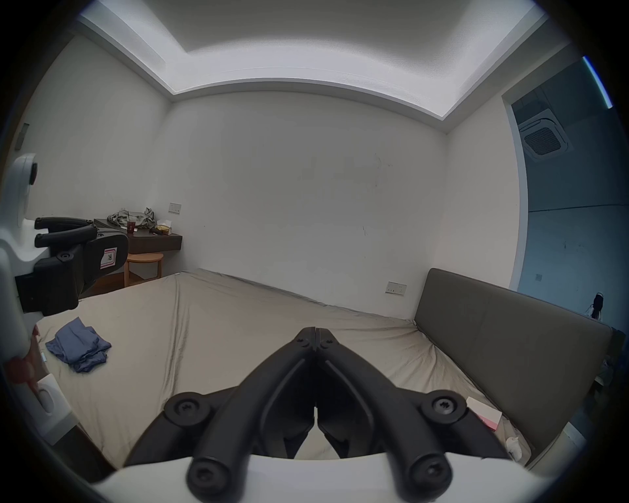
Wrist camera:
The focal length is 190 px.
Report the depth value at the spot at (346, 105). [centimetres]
136.9 cm
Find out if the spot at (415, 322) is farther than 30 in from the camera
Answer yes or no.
Yes
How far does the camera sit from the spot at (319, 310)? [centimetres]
131.1 cm
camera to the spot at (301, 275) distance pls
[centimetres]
149.1 cm
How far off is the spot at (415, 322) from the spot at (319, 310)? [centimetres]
85.2 cm
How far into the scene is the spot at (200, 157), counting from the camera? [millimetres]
1454 mm
